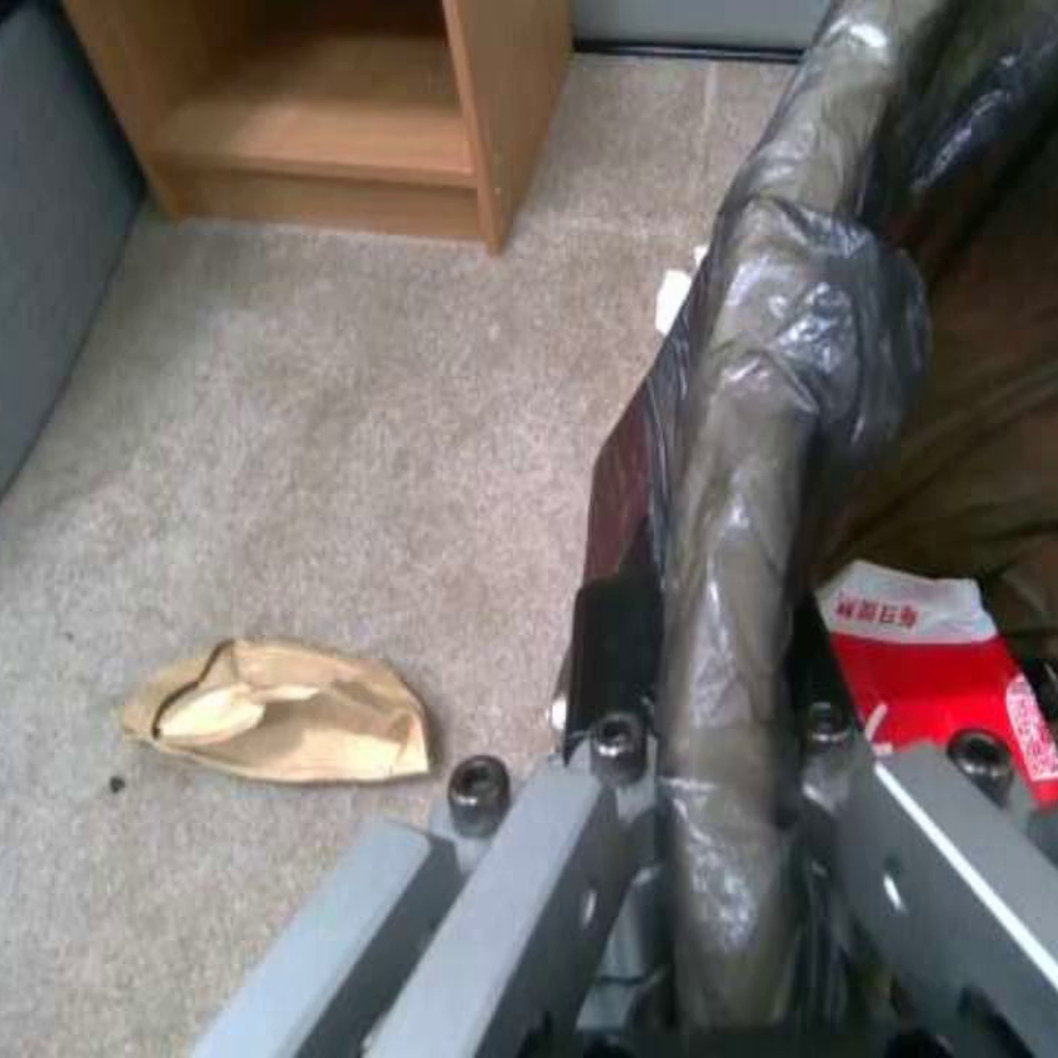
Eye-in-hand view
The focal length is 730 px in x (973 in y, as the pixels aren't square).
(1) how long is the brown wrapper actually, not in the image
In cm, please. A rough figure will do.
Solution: Approximately 22 cm.
